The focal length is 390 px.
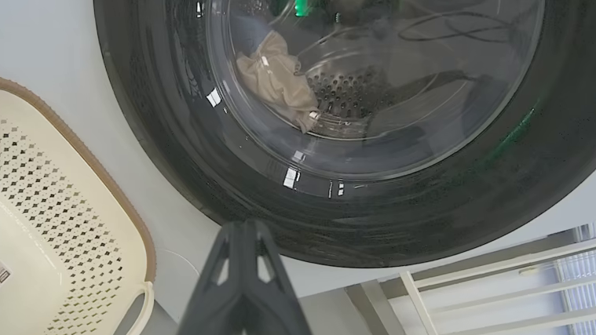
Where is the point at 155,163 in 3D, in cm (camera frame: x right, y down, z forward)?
(-15.5, -0.4, 40.2)

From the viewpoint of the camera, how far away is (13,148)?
409mm

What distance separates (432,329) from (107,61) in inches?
63.22

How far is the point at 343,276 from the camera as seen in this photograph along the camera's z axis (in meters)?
0.510

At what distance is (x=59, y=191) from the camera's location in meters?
0.444

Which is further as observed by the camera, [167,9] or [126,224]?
[126,224]

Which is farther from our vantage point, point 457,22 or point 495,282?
point 495,282

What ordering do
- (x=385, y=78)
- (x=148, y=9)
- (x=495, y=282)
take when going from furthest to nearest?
1. (x=495, y=282)
2. (x=385, y=78)
3. (x=148, y=9)

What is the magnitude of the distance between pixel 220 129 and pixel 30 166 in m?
0.247

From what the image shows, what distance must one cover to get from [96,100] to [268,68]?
0.204 metres

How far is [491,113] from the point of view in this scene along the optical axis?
373 mm

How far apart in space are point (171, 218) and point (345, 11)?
0.332 metres

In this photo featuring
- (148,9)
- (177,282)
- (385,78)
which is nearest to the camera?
(148,9)

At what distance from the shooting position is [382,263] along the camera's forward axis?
1.422ft

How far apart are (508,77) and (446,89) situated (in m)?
0.054

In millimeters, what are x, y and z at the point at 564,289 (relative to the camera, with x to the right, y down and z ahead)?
(907, 421, 1401)

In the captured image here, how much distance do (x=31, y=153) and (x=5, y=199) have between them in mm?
81

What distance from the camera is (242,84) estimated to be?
44.6cm

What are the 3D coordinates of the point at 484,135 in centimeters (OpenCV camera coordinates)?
(17.2, -3.0, 37.7)

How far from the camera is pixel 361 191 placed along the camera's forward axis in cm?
41.7

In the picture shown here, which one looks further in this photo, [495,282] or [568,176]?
[495,282]

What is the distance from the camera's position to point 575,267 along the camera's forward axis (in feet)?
4.483

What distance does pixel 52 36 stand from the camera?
378 mm
